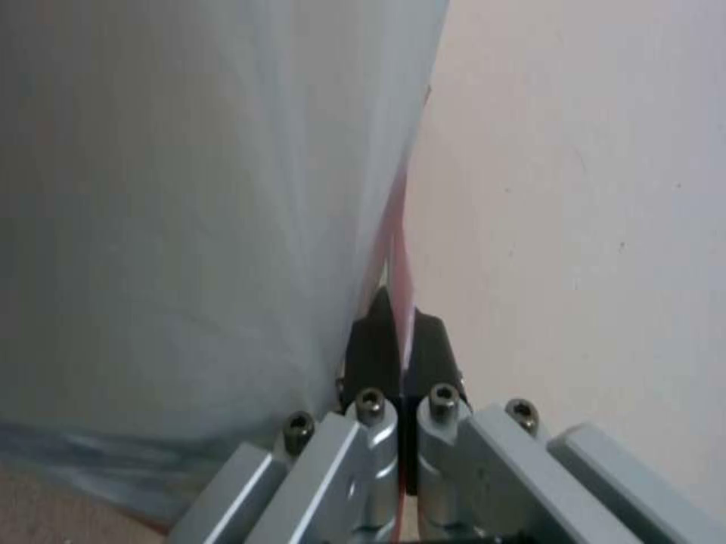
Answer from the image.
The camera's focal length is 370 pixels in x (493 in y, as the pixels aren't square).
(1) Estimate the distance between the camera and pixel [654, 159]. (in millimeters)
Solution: About 556 mm.
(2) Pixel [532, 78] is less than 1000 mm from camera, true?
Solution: Yep.
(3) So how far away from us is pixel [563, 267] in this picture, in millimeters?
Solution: About 619 mm.
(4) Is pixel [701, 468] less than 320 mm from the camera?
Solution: Nope.
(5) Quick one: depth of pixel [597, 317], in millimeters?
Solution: About 623 mm.
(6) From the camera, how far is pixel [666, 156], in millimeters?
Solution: About 552 mm.
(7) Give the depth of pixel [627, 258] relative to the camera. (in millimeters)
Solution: About 593 mm.
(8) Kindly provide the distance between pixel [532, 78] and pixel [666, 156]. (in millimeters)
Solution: About 217 mm.
